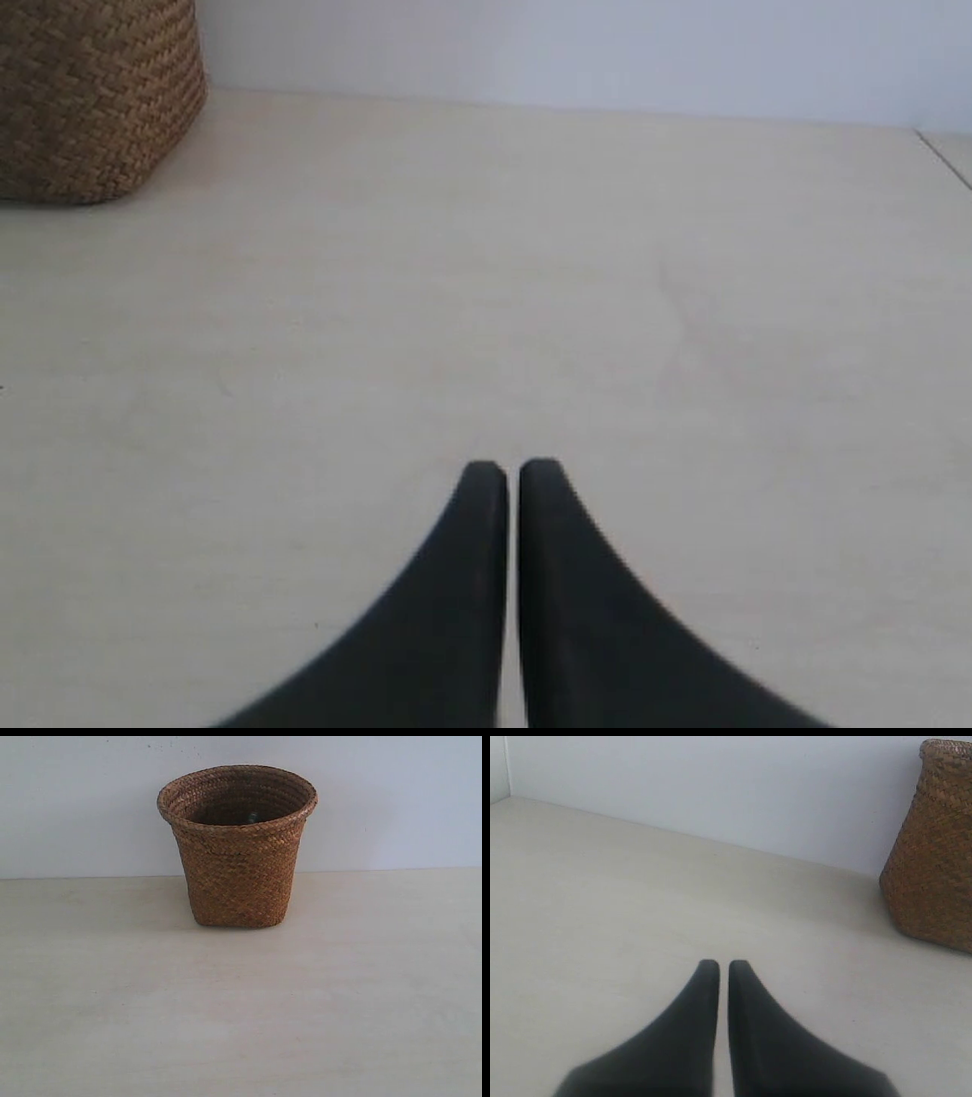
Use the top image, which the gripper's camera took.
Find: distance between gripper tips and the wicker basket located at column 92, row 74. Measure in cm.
approx. 43.5 cm
